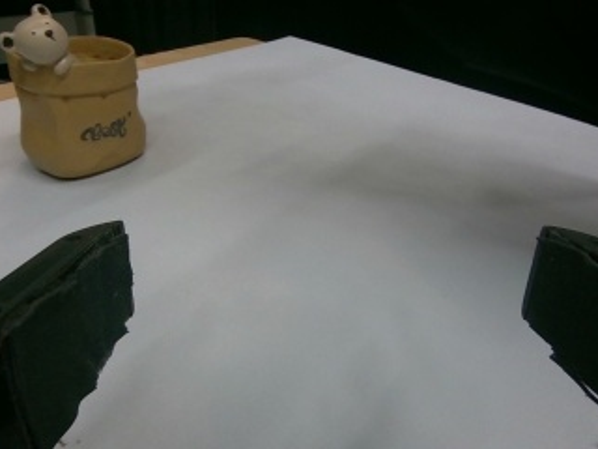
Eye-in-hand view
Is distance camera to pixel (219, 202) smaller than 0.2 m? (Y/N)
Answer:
N
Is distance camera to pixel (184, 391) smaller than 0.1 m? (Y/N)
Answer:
N
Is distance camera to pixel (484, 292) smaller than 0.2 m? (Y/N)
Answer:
N
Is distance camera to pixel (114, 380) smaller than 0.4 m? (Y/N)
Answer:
Y
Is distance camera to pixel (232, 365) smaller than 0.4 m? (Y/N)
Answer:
Y
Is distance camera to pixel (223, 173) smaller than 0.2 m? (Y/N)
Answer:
N
